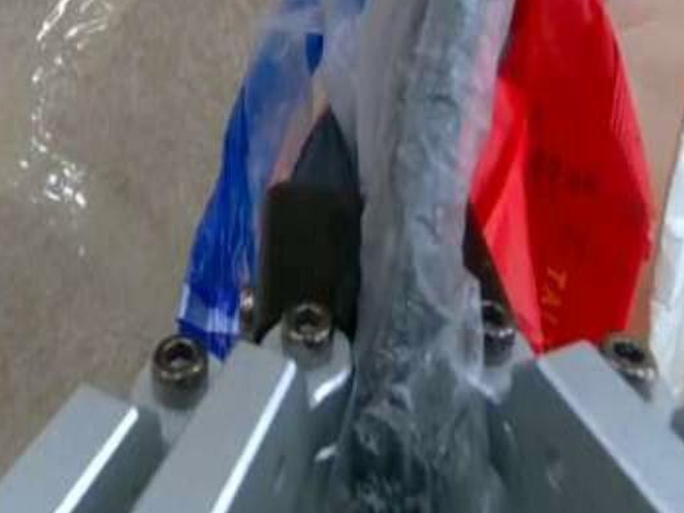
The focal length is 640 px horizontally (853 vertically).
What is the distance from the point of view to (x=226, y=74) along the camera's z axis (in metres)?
0.497

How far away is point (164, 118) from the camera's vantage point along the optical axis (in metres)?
0.468

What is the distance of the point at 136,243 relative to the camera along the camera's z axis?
43.9 cm

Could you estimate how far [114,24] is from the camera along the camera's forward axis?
0.470 m

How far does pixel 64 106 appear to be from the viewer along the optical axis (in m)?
0.439

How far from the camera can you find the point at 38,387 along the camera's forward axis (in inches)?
15.49

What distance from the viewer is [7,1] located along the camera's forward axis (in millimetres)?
439

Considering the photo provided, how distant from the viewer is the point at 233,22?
1.680 feet

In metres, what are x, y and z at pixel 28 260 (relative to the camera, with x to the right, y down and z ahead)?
(-0.204, 0.002, 0.407)

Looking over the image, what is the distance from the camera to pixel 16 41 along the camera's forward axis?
43.5cm
